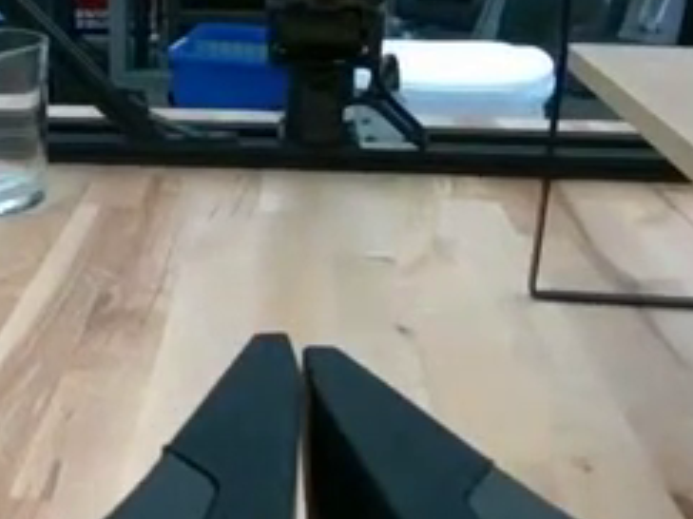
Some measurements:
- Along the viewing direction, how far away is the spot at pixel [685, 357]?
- About 512 millimeters from the camera.
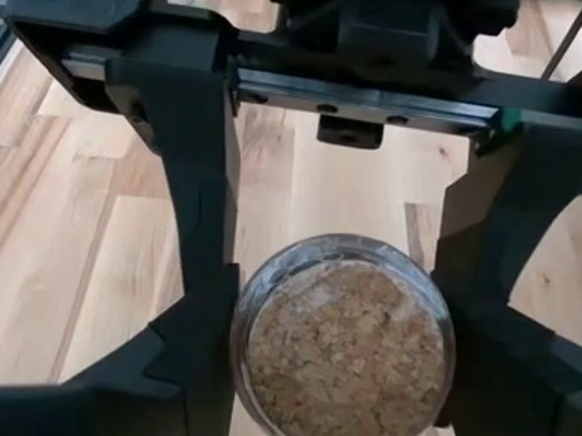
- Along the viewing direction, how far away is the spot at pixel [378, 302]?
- About 75 millimeters from the camera.
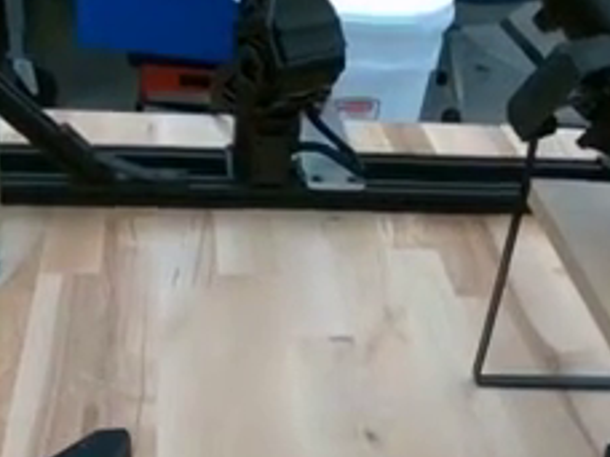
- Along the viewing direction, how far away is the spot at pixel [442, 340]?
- About 613 millimeters from the camera.
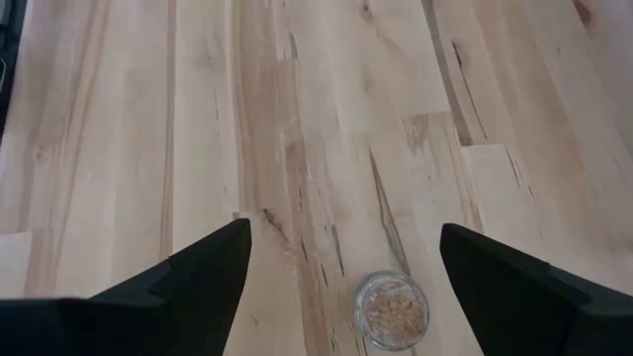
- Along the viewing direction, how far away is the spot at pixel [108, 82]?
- About 273 millimeters from the camera.
